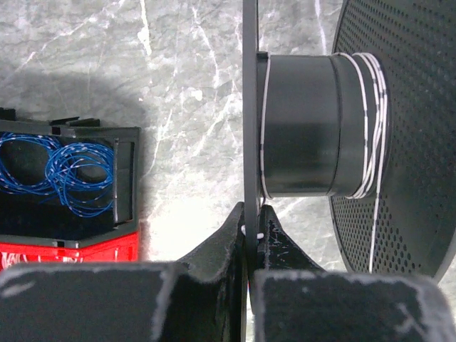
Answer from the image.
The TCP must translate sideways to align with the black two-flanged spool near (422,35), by 7 cm right.
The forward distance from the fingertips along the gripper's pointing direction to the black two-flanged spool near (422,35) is 4 cm.
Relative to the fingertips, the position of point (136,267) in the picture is lower.
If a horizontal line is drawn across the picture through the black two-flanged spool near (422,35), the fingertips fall below it.
